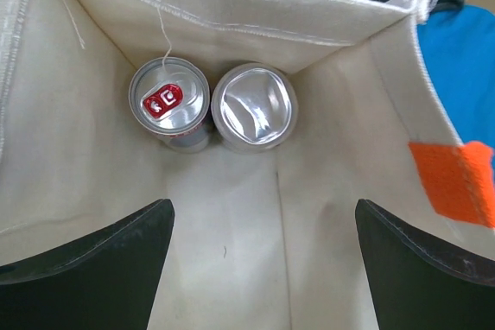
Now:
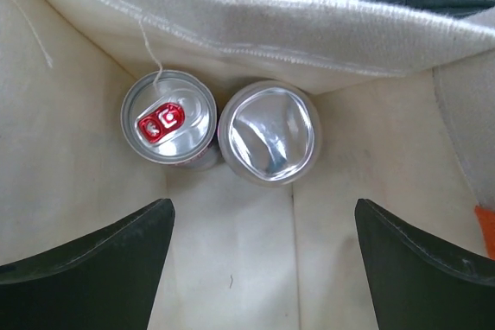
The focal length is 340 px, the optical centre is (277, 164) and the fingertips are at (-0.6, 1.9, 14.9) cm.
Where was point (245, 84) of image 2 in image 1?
[232, 67]
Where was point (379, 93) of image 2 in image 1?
[338, 65]
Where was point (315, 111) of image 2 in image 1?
[292, 88]
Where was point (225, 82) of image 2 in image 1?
[215, 66]
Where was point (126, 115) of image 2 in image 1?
[133, 95]
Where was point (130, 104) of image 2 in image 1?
[136, 86]
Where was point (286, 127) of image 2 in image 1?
[268, 100]
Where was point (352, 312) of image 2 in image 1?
[332, 268]
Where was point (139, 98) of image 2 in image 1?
[144, 81]
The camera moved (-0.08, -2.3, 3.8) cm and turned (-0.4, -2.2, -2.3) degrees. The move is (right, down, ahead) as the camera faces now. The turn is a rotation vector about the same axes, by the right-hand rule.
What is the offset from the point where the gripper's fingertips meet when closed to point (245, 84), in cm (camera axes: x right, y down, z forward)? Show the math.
Same point in image 1: (232, 67)
Lens distortion: small
Corrected for the turn = (232, 67) rotated by (0.4, 2.2, 2.3) degrees = (249, 63)
Disparity in y = 63 - 84 = -21 px
Pixels from centre = 63 - 164 = -101 px
Depth = (focal length × move down - pixels from centre × move ahead) / disparity = (340 × (-2.3) - (-101) × 3.8) / (-21) = (-782 - (-383.8)) / (-21) = -398.2 / (-21) = 19.0 cm
Right of the camera = (x - centre x) × depth / focal length = (245 - 277) × 19.0 / 340 = -1.8 cm
Down from the camera = (y - centre y) × depth / focal length = (84 - 164) × 19.0 / 340 = -4.5 cm
From the fingertips = (right, down, depth) - fingertips = (-1.8, -4.5, 19.0) - (-0.6, 1.9, 14.9) = (-1.2, -6.4, 4.1) cm
Between the fingers? no
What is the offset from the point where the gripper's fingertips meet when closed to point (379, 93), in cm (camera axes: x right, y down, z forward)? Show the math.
Same point in image 1: (338, 65)
Lens distortion: small
Corrected for the turn = (338, 65) rotated by (0.4, 2.2, 2.3) degrees = (356, 64)
Disparity in y = 64 - 93 = -29 px
Pixels from centre = 64 - 164 = -100 px
Depth = (focal length × move down - pixels from centre × move ahead) / disparity = (340 × (-2.3) - (-100) × 3.8) / (-29) = (-782 - (-380)) / (-29) = -402 / (-29) = 13.9 cm
Right of the camera = (x - centre x) × depth / focal length = (379 - 277) × 13.9 / 340 = 4.2 cm
Down from the camera = (y - centre y) × depth / focal length = (93 - 164) × 13.9 / 340 = -2.9 cm
From the fingertips = (right, down, depth) - fingertips = (4.2, -2.9, 13.9) - (-0.6, 1.9, 14.9) = (4.8, -4.8, -1.0) cm
Between the fingers? no
